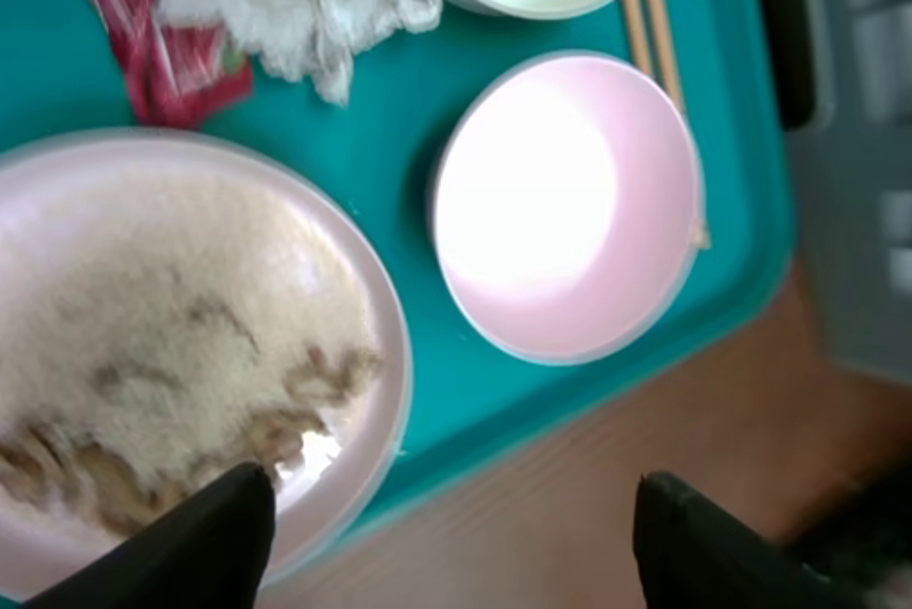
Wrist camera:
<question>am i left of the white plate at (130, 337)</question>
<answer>No.</answer>
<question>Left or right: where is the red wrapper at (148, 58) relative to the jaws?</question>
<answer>Left, I think.</answer>
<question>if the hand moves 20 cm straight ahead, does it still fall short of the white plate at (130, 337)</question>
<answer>No.</answer>
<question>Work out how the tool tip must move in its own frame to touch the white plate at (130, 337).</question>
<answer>Move the gripper 4.8 in to the left, 1.6 in down and 4.6 in forward.</answer>
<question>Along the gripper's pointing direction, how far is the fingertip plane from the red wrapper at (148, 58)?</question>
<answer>5.3 in ahead.</answer>
